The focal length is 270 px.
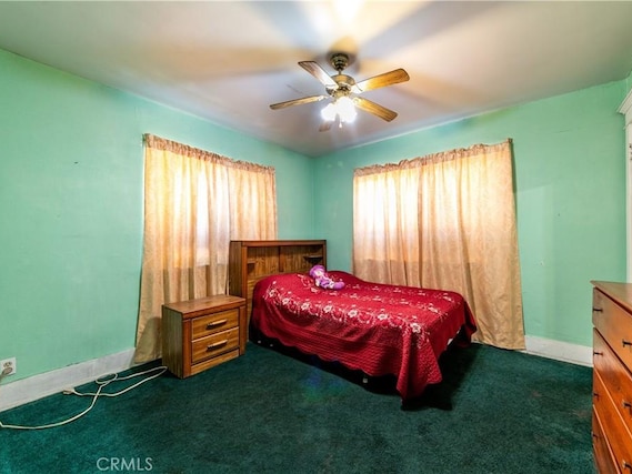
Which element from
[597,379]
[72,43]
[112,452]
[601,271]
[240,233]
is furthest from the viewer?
[240,233]

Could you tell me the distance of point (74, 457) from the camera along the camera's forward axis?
5.08 feet

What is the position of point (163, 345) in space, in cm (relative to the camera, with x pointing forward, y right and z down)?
(256, -139, 100)

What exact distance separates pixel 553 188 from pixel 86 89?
4362 millimetres

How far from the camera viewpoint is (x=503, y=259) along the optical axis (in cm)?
275

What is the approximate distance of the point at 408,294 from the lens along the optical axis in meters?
2.77

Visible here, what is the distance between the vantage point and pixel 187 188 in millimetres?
2938

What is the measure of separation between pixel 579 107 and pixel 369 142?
2228 mm

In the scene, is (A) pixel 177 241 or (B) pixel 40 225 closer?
(B) pixel 40 225

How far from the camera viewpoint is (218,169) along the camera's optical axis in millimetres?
3222

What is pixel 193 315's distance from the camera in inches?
96.0

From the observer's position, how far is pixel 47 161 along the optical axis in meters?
2.22

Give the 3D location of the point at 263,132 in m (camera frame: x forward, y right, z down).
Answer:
(3.51, -0.66, -1.34)

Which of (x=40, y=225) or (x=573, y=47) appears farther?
(x=40, y=225)

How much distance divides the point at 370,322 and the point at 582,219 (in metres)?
2.26

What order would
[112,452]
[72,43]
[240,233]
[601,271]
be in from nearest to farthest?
[112,452], [72,43], [601,271], [240,233]

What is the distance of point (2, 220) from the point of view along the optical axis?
6.69 feet

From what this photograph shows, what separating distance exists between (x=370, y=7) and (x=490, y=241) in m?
2.45

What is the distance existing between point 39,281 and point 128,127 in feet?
4.86

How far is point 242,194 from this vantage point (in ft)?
11.5

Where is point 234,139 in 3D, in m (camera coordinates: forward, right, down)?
(3.46, -1.01, -1.23)

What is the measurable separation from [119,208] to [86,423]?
1679 millimetres
